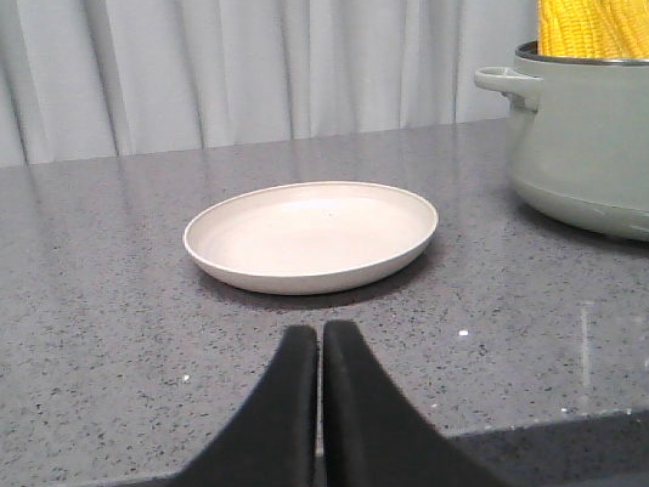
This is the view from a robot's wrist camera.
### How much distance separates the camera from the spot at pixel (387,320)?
~37.9 centimeters.

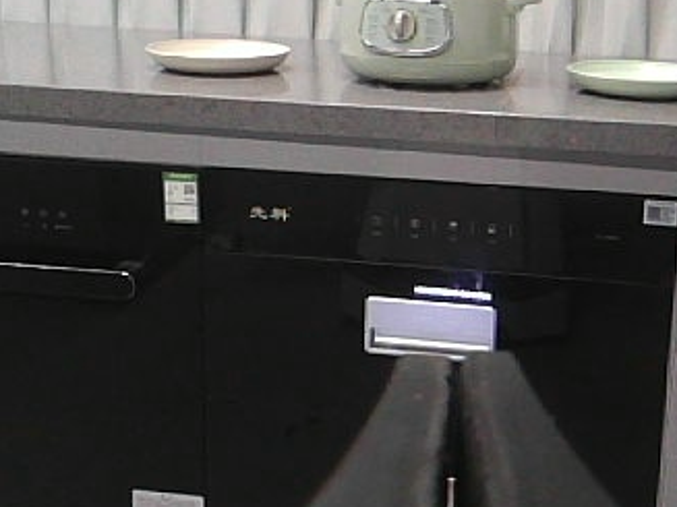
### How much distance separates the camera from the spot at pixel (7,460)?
~148.9 centimeters.

